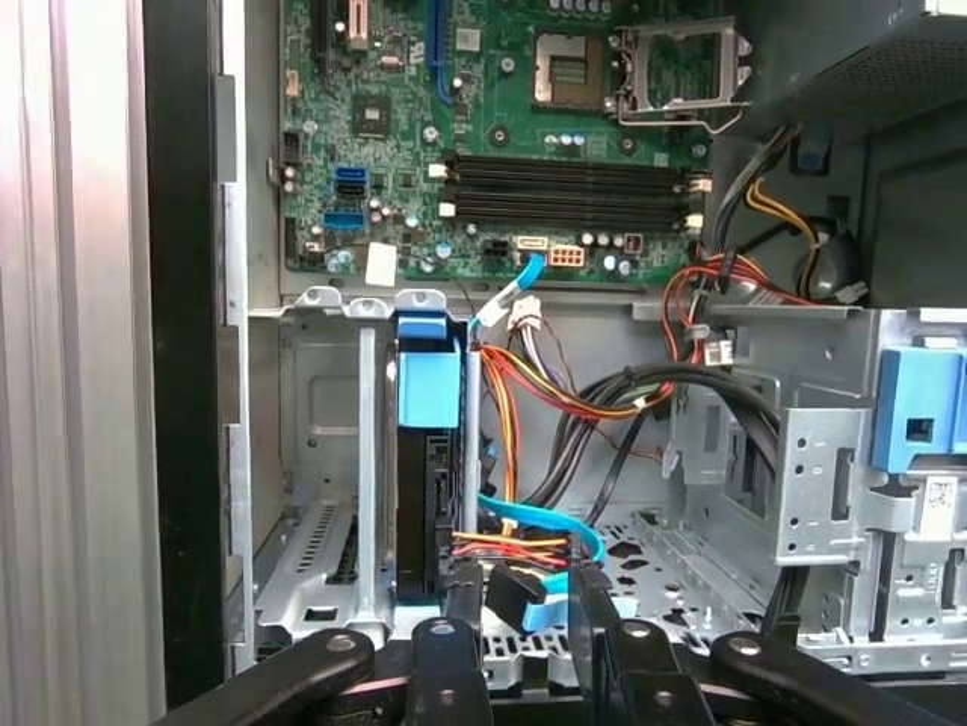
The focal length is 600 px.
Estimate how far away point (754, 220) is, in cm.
37.8
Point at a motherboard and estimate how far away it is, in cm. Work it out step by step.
Pixel: (451, 136)
Edges: (282, 132), (707, 143)
Apparent span = √((707 − 282)² + (143 − 132)²) = 425 px
Actual span ≈ 24.8 cm
Depth = focal length × actual span ÷ apparent span = 600 × 24.8 ÷ 425 = 35.0 cm
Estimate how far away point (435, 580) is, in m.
0.221
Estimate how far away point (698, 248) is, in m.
0.355
